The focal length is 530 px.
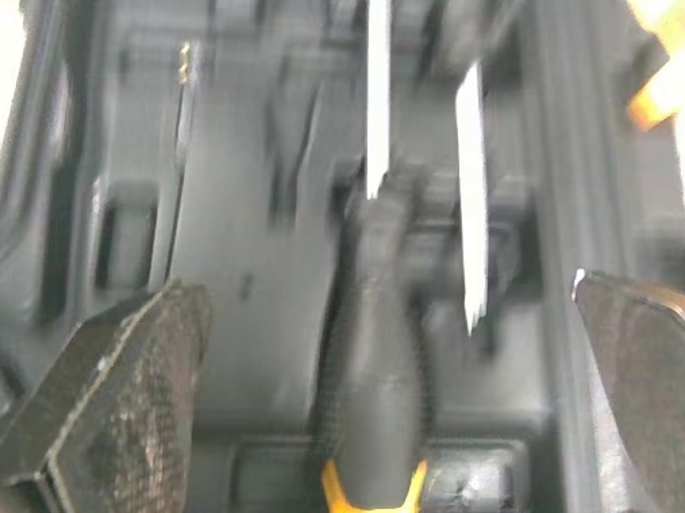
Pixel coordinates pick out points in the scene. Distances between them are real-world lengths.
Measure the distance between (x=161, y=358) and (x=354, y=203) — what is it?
0.285 ft

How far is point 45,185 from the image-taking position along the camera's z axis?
142mm

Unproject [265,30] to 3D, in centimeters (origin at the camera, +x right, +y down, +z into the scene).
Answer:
(-2.4, -7.0, 16.5)

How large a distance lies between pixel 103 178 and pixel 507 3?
132 mm

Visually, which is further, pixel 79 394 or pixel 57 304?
pixel 57 304

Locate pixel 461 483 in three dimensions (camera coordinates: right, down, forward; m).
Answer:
(0.030, 0.056, 0.136)

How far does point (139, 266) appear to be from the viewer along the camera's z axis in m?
0.15

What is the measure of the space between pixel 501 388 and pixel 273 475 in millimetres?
62

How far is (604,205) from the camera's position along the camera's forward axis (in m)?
0.15

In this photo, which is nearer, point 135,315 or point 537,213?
point 135,315

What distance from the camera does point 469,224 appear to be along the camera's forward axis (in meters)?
0.15

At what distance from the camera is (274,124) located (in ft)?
0.52

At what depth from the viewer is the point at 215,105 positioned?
0.16 m

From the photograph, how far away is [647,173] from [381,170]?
0.255ft

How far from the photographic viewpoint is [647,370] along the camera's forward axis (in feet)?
0.25

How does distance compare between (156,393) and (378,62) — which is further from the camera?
(378,62)

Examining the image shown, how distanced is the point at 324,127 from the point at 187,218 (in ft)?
0.16

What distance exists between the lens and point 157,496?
0.07 metres

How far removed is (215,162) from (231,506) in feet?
0.30

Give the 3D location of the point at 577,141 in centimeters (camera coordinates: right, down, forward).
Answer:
(6.8, -3.4, 15.5)

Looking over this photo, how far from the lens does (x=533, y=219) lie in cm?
15.1
